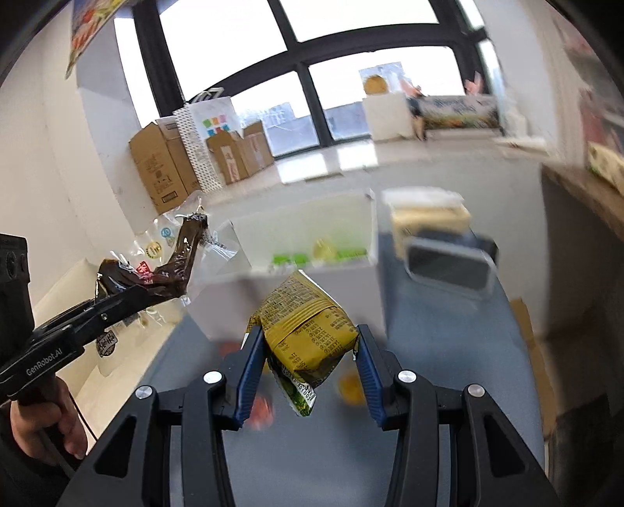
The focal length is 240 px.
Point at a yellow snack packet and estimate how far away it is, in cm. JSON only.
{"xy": [308, 331], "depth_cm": 11.3}
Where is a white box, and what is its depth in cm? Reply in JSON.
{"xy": [345, 218], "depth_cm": 40.2}
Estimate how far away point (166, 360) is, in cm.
34.5
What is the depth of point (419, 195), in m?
0.327
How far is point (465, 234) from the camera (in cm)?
27.7
